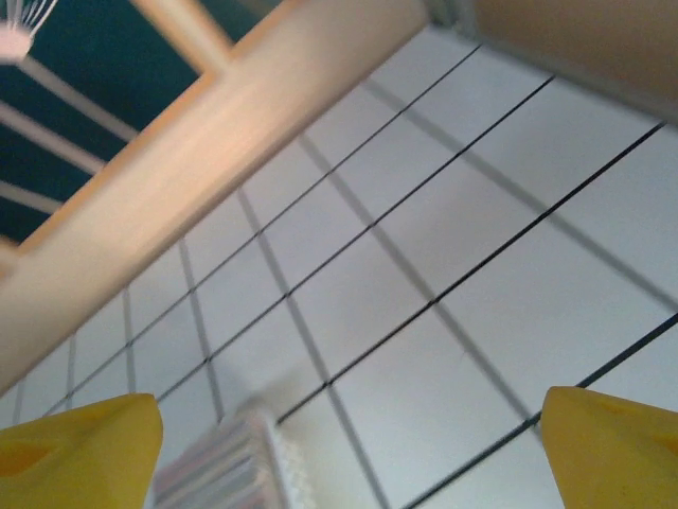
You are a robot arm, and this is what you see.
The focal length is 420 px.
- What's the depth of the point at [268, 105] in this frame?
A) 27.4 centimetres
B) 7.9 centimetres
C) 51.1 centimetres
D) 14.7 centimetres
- C)
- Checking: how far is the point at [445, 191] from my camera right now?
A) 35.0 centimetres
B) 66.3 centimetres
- A)
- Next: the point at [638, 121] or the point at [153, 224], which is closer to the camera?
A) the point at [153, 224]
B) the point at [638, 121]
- B)
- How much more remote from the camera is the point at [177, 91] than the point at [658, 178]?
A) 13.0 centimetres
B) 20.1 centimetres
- B)
